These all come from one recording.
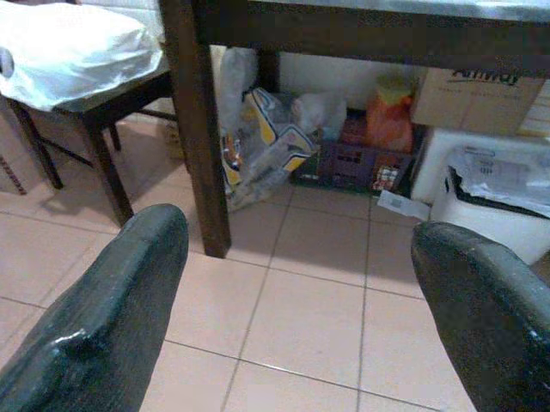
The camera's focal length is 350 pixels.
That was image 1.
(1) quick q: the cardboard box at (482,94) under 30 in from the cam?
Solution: no
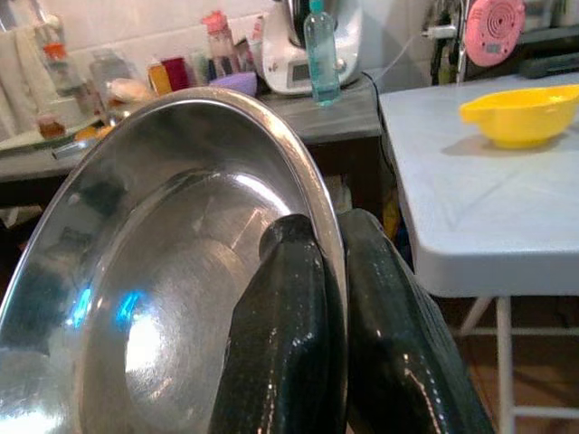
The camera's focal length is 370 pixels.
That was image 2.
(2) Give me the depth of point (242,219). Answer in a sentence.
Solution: In camera coordinates, point (242,219) has a depth of 5.6 in.
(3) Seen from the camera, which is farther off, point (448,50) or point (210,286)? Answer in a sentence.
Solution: Between point (448,50) and point (210,286), the one lying at greater depth is point (448,50).
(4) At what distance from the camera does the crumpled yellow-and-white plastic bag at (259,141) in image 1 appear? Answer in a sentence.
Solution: The camera's distance to the crumpled yellow-and-white plastic bag at (259,141) in image 1 comes out to 41.5 in.
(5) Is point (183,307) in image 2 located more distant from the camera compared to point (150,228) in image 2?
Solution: no
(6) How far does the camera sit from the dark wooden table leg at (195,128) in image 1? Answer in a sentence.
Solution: Seen from the camera, the dark wooden table leg at (195,128) in image 1 lies at a depth of 29.1 in.
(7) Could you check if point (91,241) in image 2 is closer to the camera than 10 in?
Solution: yes
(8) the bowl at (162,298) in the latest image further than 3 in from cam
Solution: yes
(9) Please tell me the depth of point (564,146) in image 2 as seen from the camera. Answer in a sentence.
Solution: The estimated depth of point (564,146) in image 2 from the camera is 16.7 in.
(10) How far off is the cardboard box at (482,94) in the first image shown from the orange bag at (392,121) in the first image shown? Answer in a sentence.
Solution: The actual distance between the orange bag at (392,121) in the first image shown and the cardboard box at (482,94) in the first image shown is close to 9.9 in.
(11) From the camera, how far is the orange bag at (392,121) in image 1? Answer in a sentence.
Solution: The z-distance from the camera to the orange bag at (392,121) in image 1 is 43.4 in.
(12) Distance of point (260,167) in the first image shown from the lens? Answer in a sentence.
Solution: Point (260,167) in the first image shown sits 42.3 in from the camera.
